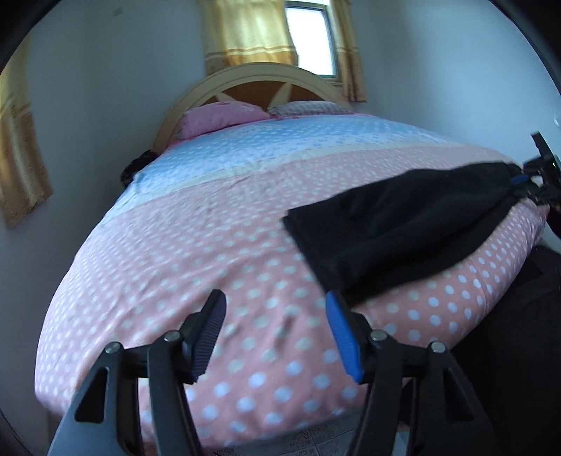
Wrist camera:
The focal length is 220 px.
Prompt: I'd like the distance from the camera to point <311, 195>. [inches] Tell me briefly.
Response: Estimated at 12.0 inches.

Prompt: How far from point <179, 347> is point <413, 111>, in inches? Tell me briefly.
Response: 99.8 inches or so.

Prompt: What distance is point <413, 111> from the camera at, in inches? Tell me briefly.
Response: 62.6 inches or so.

